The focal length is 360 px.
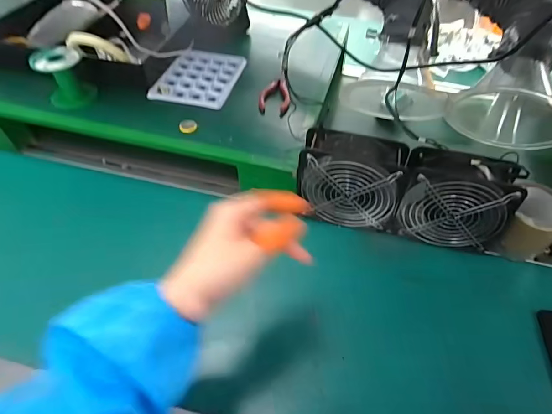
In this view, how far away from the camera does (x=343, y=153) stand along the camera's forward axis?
48.2 cm

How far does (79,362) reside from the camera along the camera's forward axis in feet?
0.95

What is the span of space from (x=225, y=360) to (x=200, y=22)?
2.053 ft

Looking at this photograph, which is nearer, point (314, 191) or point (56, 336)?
point (56, 336)

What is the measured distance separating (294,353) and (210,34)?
610 mm

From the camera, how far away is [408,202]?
49.0cm

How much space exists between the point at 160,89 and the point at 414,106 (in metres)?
0.48

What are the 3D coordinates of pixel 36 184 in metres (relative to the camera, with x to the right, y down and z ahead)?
(-0.477, -0.050, 0.790)

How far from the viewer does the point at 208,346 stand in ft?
2.26

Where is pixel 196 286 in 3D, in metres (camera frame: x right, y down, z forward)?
(-0.061, 0.062, 0.305)

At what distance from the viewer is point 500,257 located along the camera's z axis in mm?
519

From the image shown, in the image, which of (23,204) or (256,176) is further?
(23,204)

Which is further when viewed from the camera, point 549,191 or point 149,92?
point 149,92

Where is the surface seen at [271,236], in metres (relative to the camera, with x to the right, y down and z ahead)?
(-0.002, 0.026, 0.344)

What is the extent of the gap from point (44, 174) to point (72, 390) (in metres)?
0.64

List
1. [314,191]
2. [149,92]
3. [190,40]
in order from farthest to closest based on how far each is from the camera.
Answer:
[190,40] > [149,92] > [314,191]

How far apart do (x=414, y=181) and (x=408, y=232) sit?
106 mm

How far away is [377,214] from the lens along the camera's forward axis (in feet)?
1.72

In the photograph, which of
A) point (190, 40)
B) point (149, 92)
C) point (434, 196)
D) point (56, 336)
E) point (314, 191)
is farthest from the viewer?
point (190, 40)

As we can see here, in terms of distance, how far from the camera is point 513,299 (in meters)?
0.51

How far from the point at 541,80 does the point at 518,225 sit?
20.0 centimetres

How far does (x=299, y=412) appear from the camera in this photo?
0.43 metres

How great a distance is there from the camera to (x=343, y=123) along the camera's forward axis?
2.547 ft
